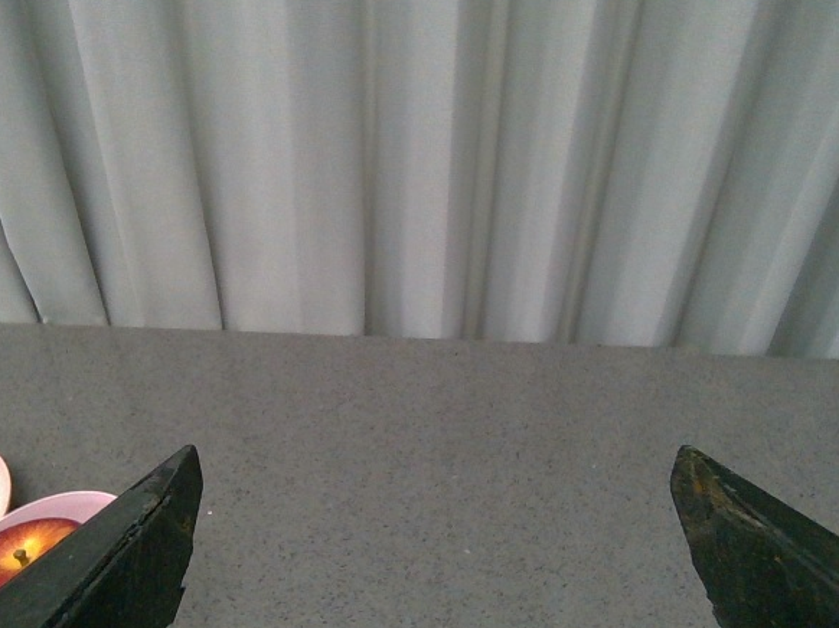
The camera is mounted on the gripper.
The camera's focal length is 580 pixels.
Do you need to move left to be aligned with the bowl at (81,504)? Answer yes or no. Yes
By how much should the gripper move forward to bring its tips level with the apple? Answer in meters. 0.168
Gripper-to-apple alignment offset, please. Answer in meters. left 0.238, down 0.231
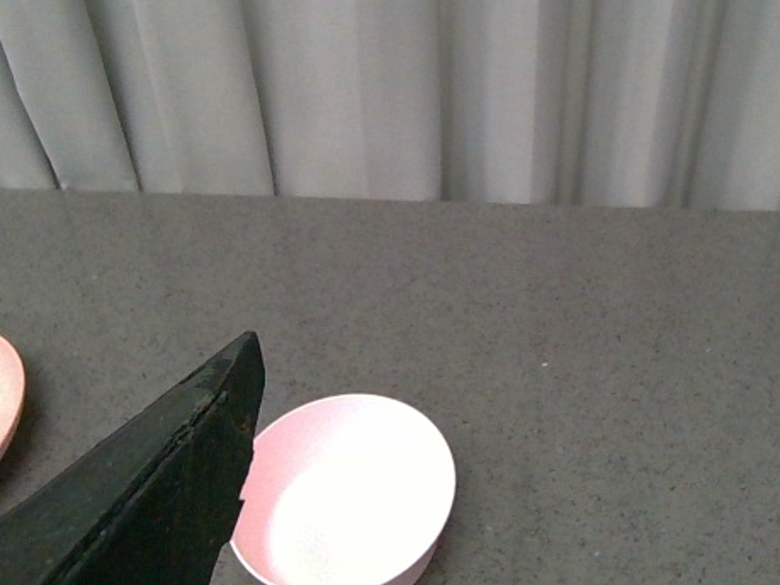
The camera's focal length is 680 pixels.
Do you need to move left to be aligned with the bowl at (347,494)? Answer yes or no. Yes
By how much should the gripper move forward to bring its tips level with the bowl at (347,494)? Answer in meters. 0.189
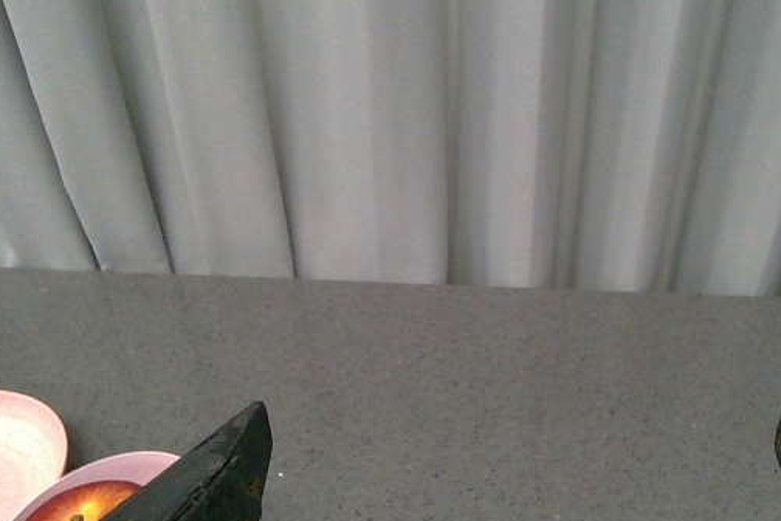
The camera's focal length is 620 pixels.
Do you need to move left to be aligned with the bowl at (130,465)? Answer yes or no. Yes
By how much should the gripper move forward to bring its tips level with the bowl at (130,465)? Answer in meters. 0.214
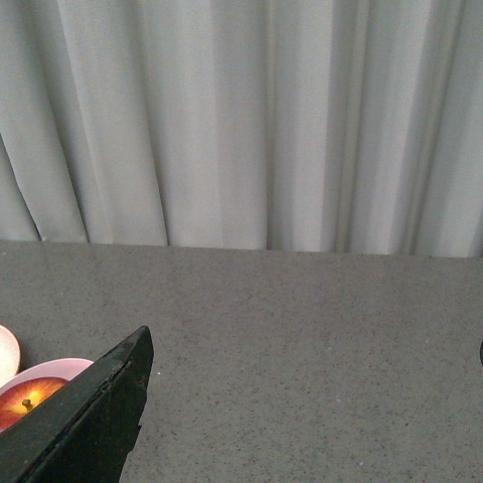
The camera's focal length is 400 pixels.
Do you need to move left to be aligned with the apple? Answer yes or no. Yes
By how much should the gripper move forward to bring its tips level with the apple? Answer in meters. 0.168
